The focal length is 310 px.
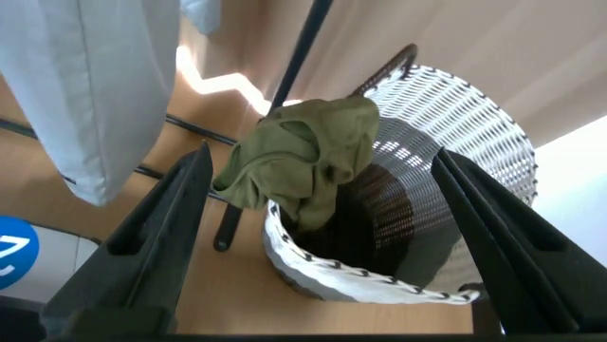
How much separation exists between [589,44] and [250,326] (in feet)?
3.066

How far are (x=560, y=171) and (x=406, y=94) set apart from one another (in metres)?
0.521

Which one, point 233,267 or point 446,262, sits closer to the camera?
point 446,262

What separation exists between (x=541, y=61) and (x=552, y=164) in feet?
0.929

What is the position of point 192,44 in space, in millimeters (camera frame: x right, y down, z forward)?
(-290, -338, 801)

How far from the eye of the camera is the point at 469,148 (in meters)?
0.643

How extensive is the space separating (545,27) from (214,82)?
0.793m

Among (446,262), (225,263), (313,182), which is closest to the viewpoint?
(313,182)

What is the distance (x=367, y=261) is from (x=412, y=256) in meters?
0.140

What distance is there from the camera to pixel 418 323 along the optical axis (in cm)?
82.6

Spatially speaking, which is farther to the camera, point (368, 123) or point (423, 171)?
point (423, 171)

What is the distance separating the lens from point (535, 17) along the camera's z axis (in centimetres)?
61.1

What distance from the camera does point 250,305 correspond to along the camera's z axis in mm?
708

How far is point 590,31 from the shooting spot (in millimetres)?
607

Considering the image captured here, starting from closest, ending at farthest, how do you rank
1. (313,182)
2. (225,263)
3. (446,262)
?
(313,182)
(446,262)
(225,263)

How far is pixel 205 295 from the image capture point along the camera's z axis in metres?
0.686

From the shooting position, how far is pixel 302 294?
0.754m

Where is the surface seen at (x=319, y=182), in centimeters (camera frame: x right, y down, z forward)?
(2.0, 1.2, 37.2)

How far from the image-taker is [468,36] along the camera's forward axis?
68.0 centimetres

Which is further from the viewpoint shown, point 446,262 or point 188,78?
point 188,78

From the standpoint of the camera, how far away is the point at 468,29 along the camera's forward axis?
0.671 m

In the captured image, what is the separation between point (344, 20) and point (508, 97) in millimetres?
450

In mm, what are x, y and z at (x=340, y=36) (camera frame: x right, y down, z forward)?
(95, -341, 766)
